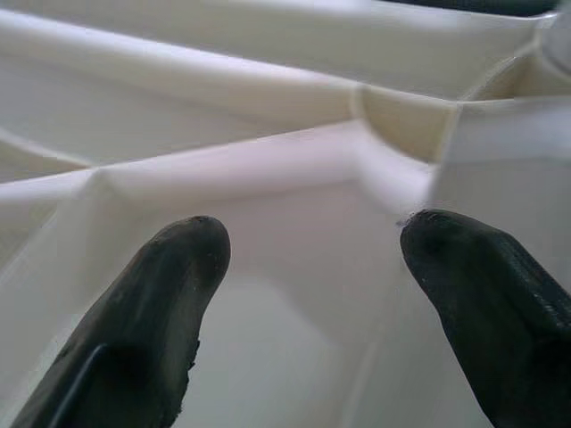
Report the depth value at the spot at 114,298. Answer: 62 millimeters.
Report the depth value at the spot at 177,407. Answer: 68 millimeters.
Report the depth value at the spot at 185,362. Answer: 71 millimeters.
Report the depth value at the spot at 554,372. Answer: 54 millimeters.
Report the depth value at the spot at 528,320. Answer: 57 millimeters.
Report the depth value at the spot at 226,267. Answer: 100 millimeters.
